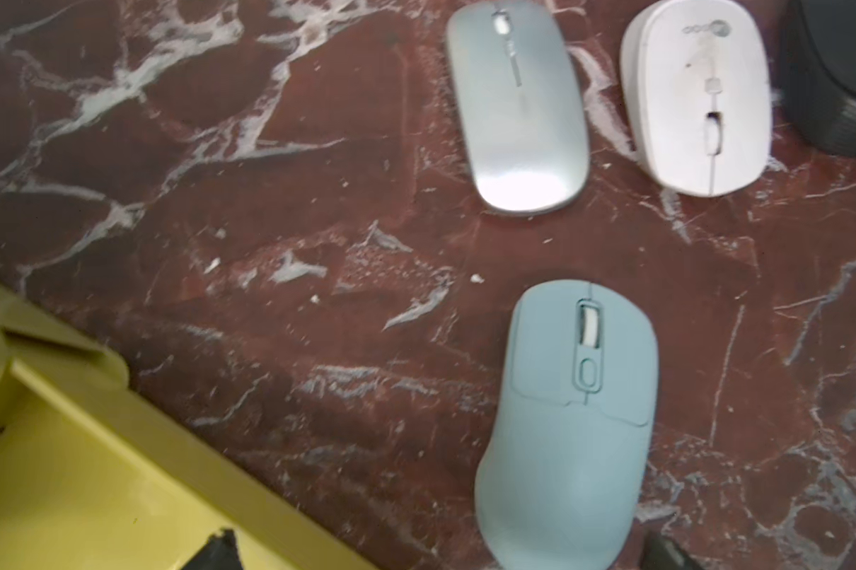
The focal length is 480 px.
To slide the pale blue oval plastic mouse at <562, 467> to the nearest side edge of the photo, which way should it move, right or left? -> right
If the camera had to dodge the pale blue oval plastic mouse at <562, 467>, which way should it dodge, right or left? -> left
